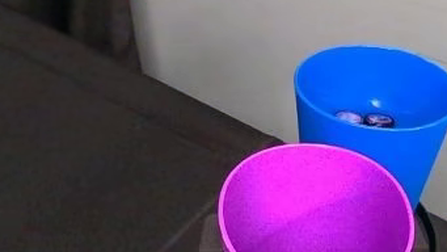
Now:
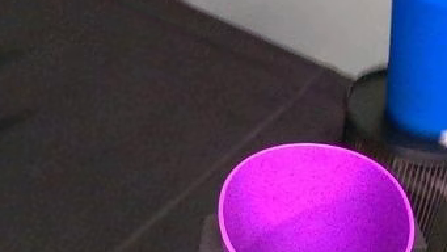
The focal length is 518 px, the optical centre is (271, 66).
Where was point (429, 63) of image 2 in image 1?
hidden
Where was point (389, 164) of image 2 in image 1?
out of view
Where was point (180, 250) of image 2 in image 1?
out of view
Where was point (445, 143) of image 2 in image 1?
out of view
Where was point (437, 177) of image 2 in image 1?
out of view
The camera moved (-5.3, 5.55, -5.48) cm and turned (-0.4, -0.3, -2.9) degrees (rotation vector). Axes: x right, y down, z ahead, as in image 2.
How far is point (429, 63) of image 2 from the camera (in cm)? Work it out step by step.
Same point in image 1: hidden, so can't triangulate
Estimated depth ~ 24.7 cm
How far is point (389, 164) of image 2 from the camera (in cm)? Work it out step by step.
Same point in image 1: out of view, so can't triangulate
Estimated depth ~ 26.9 cm
